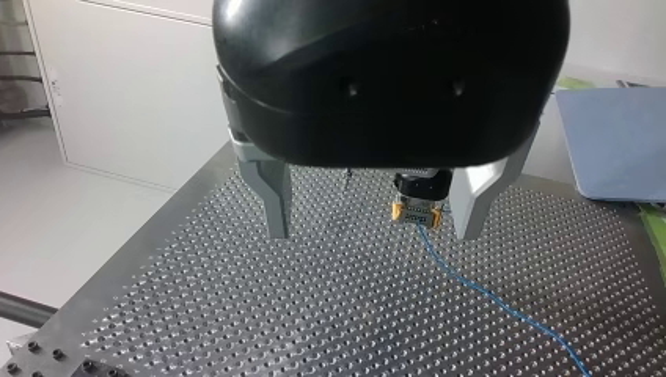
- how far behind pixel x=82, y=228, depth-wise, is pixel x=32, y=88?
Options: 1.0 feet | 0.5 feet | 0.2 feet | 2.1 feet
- 1.0 feet
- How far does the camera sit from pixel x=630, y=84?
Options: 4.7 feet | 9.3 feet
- 4.7 feet
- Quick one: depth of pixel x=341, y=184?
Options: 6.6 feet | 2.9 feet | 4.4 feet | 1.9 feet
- 2.9 feet
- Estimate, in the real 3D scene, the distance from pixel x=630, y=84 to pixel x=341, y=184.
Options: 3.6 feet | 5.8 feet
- 3.6 feet
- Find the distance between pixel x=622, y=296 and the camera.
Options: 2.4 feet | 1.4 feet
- 2.4 feet
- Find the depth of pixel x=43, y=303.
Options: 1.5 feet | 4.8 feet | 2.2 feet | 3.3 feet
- 4.8 feet
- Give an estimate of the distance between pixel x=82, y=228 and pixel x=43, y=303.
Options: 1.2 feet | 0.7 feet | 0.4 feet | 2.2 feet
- 1.2 feet
